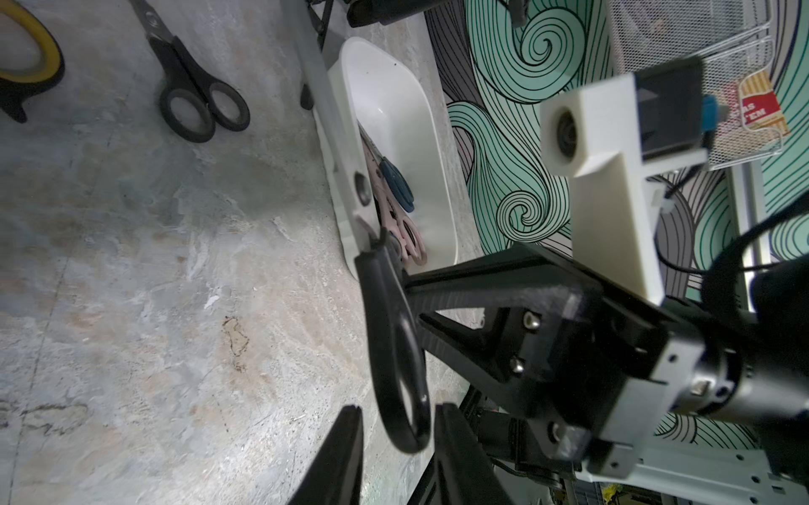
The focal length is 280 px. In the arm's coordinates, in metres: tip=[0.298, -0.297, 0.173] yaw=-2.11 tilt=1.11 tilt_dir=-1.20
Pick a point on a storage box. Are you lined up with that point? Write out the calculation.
Storage box: at (394, 88)
Spot straight below the gripper: (399, 417)
Offset right in the picture ≈ 0.127 m
Offset up in the picture ≈ 0.316 m
Picture right, in the arm's axes = (cos(yaw), sin(yaw)) = (cos(-2.11), sin(-2.11)) = (-0.513, -0.858)
Picture up, in the arm's axes = (-sin(yaw), cos(yaw)) = (0.858, -0.513)
Move = offset right × picture right + offset up × picture up = 0.127 × (-0.513, -0.858) + 0.316 × (0.858, -0.513) = (0.206, -0.271) m
Goal = tip + move = (0.298, -0.297) + (0.206, -0.271) = (0.504, -0.568) m
Distance to move = √(0.206² + (-0.271)²) = 0.340 m
Lined up (within 0.02 m)? 0.340 ≥ 0.02, so no
